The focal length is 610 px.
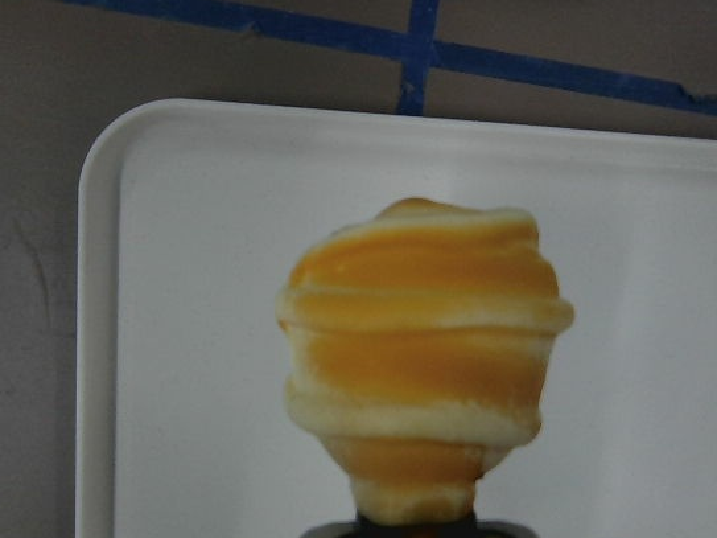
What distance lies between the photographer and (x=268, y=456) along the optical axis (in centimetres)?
23.7

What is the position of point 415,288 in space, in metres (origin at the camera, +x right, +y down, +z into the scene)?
(0.011, 0.004, 0.119)

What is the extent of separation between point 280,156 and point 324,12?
55mm

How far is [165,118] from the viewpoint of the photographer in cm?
22.0

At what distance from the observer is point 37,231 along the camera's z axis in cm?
22.4

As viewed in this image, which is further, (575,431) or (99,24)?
(575,431)

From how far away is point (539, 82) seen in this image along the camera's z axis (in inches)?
9.27

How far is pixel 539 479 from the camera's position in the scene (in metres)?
0.249

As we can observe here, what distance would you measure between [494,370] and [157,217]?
15.1 centimetres

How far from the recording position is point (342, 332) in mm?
120

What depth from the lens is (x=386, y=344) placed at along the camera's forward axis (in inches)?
4.63

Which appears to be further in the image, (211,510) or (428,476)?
(211,510)

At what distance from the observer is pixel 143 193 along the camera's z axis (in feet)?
0.734

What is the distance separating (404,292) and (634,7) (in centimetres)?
18.5

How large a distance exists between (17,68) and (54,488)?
0.155 meters

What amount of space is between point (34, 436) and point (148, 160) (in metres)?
0.112

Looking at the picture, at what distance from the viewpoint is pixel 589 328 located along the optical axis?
9.65 inches

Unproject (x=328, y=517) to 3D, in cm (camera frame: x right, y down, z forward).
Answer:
(-1.2, 9.8, 24.2)

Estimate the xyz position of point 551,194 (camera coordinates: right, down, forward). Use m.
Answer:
(0.075, -0.029, 0.238)

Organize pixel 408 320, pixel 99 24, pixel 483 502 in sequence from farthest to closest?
1. pixel 483 502
2. pixel 99 24
3. pixel 408 320

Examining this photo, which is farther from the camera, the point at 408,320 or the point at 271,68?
the point at 271,68

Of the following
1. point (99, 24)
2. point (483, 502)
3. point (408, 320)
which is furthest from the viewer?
point (483, 502)

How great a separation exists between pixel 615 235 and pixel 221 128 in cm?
15.7
